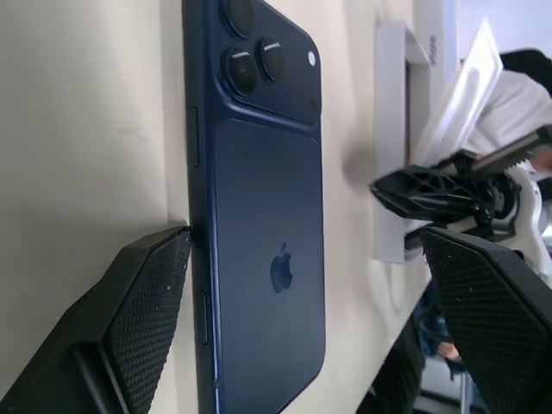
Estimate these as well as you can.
Estimate how far the surface at <492, 222> lies from the surface at <34, 116> in the physical scene. -> 9.0 inches
I want the one farther from the camera, the surface at <165, 28> or the surface at <50, 190>. -> The surface at <165, 28>
Is the surface at <34, 116> or the surface at <335, 115> the nearer one? -> The surface at <34, 116>
Find the distance between the surface at <433, 273> and the camera. -> 3.8 inches
Which has the lower depth value, the surface at <55, 190> or the surface at <492, 222>? -> The surface at <55, 190>
dist the surface at <335, 115> to the surface at <433, 273>? -> 5.0 inches
